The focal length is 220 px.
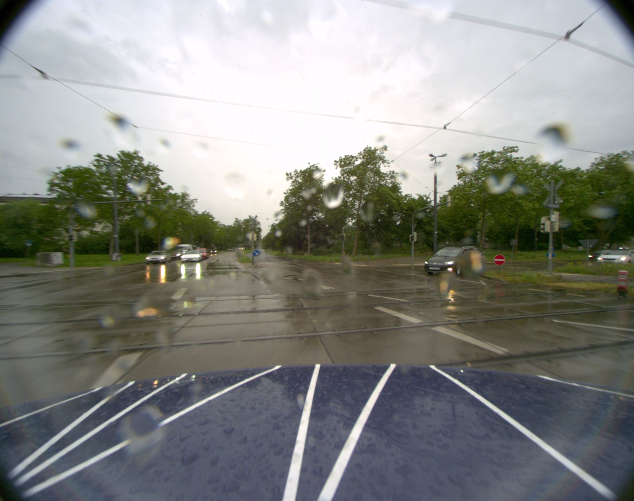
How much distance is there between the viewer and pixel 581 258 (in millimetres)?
30274

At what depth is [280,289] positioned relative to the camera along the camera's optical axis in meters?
8.87

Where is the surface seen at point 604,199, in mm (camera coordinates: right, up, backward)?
(43340, 8055, -33741)

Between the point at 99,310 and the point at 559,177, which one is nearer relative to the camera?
the point at 99,310

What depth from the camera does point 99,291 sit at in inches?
334

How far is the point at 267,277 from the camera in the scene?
1238cm

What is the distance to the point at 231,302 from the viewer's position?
6.95m

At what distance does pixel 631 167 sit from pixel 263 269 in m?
53.4

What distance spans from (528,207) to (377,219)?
16632mm

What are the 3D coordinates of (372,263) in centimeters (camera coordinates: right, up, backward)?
(564, -113, -2330)

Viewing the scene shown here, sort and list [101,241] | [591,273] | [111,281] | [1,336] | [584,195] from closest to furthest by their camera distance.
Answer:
[1,336]
[111,281]
[591,273]
[584,195]
[101,241]

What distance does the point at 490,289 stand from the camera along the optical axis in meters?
9.23

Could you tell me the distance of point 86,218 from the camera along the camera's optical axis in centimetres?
2800

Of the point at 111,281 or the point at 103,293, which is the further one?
the point at 111,281

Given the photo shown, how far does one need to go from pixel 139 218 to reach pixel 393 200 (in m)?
35.4

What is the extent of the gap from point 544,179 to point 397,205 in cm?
1919

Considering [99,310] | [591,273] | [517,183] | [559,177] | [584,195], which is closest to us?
[99,310]

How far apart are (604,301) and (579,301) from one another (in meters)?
1.25

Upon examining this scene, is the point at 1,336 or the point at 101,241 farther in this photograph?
the point at 101,241

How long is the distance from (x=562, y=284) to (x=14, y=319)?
18.9 metres

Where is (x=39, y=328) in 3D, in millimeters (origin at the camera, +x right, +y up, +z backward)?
(-5936, -1619, -4751)

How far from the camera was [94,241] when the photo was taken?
147 ft

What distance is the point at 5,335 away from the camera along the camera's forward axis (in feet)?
14.5
